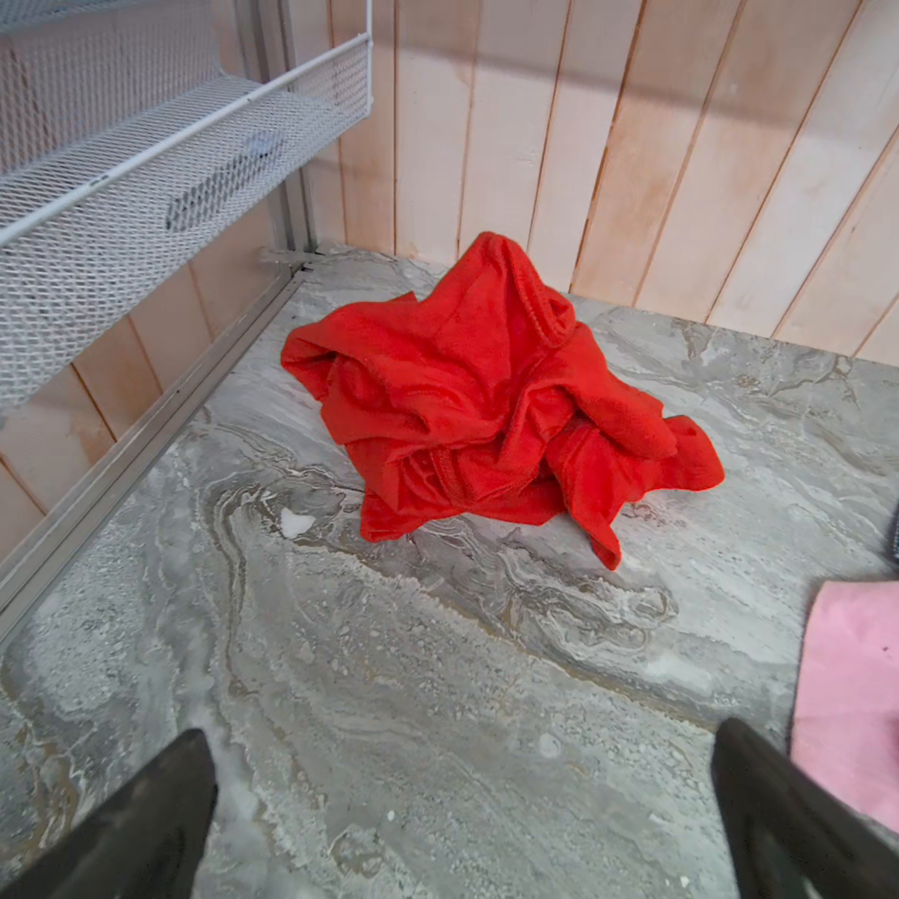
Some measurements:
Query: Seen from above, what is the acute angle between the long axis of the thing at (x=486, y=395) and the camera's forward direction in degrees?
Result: 74°.
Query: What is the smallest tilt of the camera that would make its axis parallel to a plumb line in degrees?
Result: 42°.
